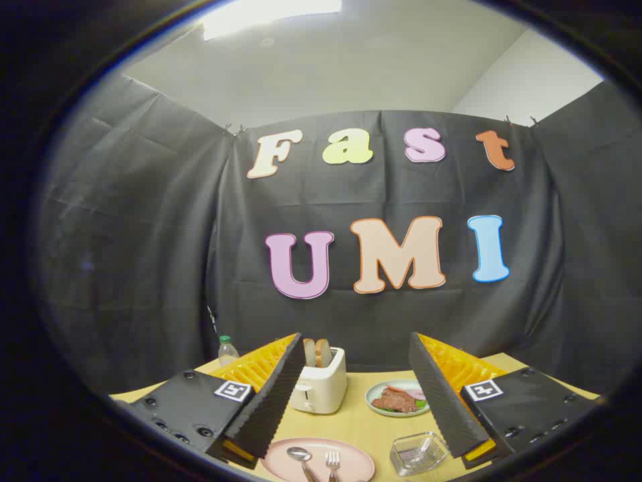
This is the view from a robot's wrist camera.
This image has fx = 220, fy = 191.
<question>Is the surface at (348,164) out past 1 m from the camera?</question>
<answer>No</answer>
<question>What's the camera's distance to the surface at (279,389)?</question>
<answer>Its depth is about 0.083 m.</answer>
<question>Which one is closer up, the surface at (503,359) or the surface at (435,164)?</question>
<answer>The surface at (503,359) is in front.</answer>
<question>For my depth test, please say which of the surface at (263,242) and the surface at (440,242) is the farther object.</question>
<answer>Looks like the surface at (263,242).</answer>
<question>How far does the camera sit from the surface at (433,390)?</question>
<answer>Around 0.073 m.</answer>
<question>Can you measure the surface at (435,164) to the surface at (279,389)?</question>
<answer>It's about 0.894 m.</answer>
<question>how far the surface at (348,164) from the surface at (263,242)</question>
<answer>roughly 0.489 m</answer>
